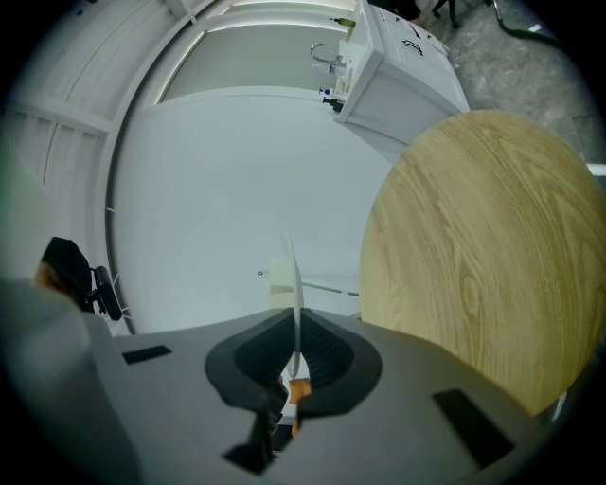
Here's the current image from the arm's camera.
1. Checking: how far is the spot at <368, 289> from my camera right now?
Around 41.6 cm.
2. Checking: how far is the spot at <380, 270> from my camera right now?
Around 37.2 cm.
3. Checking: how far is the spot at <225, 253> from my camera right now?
Around 81.6 cm.
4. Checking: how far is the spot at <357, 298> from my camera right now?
Around 90.2 cm.
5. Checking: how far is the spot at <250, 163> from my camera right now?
Around 73.7 cm.
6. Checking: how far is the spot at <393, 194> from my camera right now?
Around 34.3 cm.
